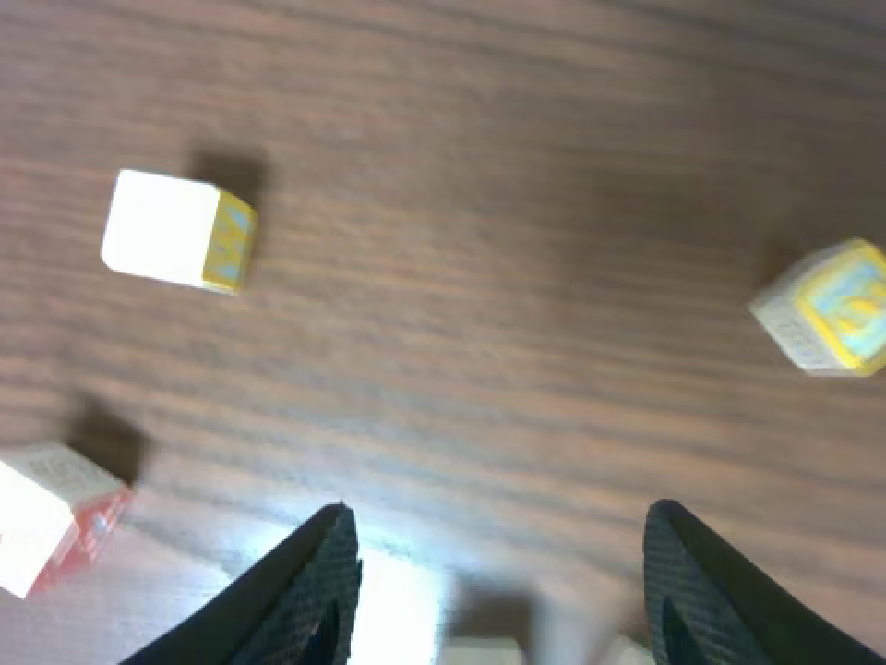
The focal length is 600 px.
**Question:** On which side, left or right, of the fingers is the block at (41, 505)?
**Answer:** left

**Question:** Tell me which way, left or right, the TCP should go for the cube at (179, 228).
**Answer:** left

**Question:** Forward distance along the tool axis, fingertips to the cube at (179, 228), in centimetres? Round it. Leave out the unit.
**Answer:** 11

**Question:** how much further does the gripper need to advance to be level with the block at (41, 505)
Use centimetres. Round it. Leave out the unit.
**Answer:** 7

